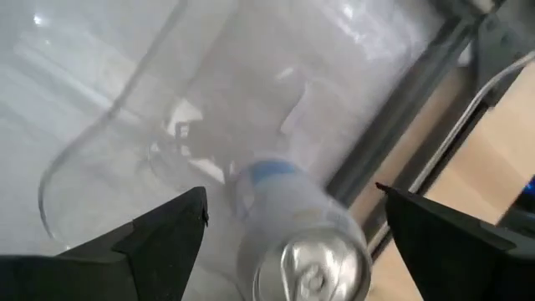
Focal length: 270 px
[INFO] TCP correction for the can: Right: 0.3 centimeters, down: 3.3 centimeters
